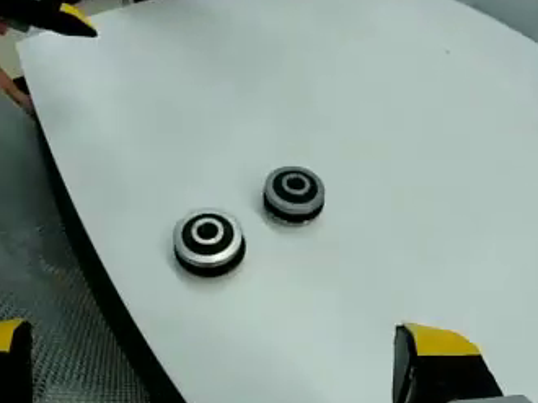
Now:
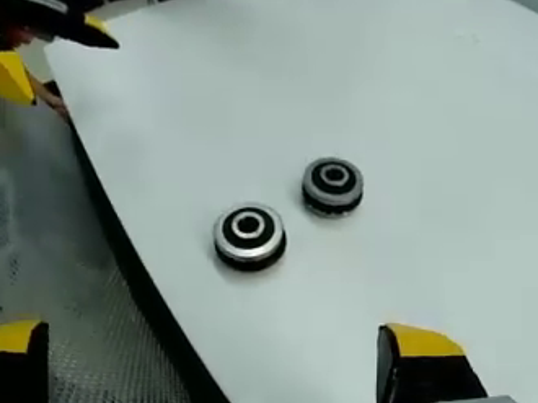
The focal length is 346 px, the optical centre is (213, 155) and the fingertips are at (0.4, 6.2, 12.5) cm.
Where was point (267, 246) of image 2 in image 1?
[226, 253]
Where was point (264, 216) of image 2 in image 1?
[224, 222]
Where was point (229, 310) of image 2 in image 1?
[188, 315]
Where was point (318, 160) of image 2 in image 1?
[280, 169]
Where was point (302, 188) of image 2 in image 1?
[263, 196]
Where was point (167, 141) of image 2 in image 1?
[131, 144]
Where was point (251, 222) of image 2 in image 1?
[211, 228]
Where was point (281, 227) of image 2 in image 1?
[240, 234]
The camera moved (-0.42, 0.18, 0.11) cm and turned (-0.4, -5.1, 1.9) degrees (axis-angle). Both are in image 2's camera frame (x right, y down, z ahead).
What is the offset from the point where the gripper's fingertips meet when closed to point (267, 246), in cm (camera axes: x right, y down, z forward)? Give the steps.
Same point in image 1: (226, 253)
Lens distortion: small
Corrected for the turn = (226, 253) rotated by (0.4, 5.1, -1.9) degrees = (260, 250)
Parallax in x = 260 - 267 = -7 px, too small to triangulate
Estimated depth ~ 19.1 cm
Right of the camera ~ 3.1 cm
Down from the camera ~ 5.2 cm
Offset = (right, down, depth) - fingertips = (3.1, 5.2, 19.1) - (0.4, 6.2, 12.5) = (2.7, -1.0, 6.6) cm
Between the fingers? no
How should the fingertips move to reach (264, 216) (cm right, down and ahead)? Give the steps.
Same point in image 1: (224, 222)
Lens distortion: small
Corrected for the turn = (224, 222) rotated by (0.4, 5.1, -1.9) degrees = (257, 219)
Parallax in x = 257 - 264 = -7 px, too small to triangulate
Estimated depth ~ 20.7 cm
Right of the camera = (x - centre x) * depth / focal length = (264 - 213) * 20.7 / 346 = 3.1 cm
Down from the camera = (y - centre y) * depth / focal length = (216 - 155) * 20.7 / 346 = 3.6 cm
Offset = (right, down, depth) - fingertips = (3.1, 3.6, 20.7) - (0.4, 6.2, 12.5) = (2.7, -2.6, 8.2) cm
Between the fingers? no
